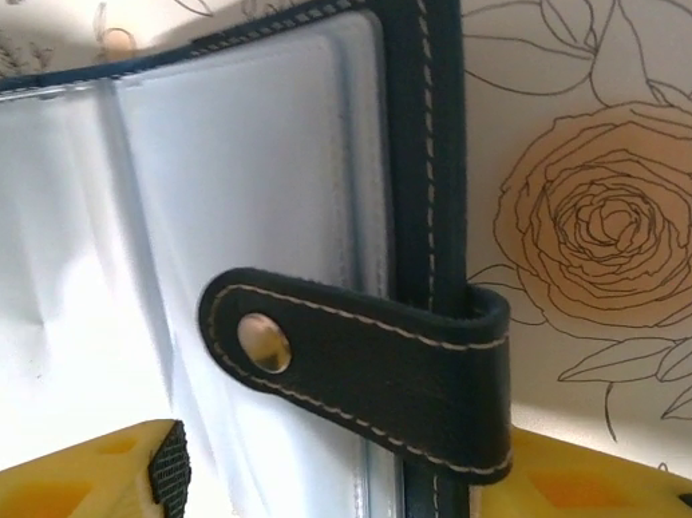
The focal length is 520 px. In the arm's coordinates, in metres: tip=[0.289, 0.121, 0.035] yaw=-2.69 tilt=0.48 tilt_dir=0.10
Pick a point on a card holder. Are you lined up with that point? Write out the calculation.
Card holder: pixel (273, 189)
Going straight down, the gripper lands at: (359, 374)
Gap right in the image ≈ -0.014 m
Gap up in the image ≈ 0.042 m
Image right, in the arm's axes = (cos(yaw), sin(yaw)) = (cos(-2.69), sin(-2.69)) = (-0.900, -0.436)
Image up, in the arm's axes = (-sin(yaw), cos(yaw)) = (0.436, -0.900)
Move = gap right × image right + gap up × image up = -0.014 × (-0.900, -0.436) + 0.042 × (0.436, -0.900) = (0.031, -0.032) m
Target = tip + move = (0.289, 0.121) + (0.031, -0.032) = (0.320, 0.089) m
Distance to move = √(0.031² + (-0.032)²) = 0.045 m
Lined up (within 0.02 m)? 0.045 ≥ 0.02, so no
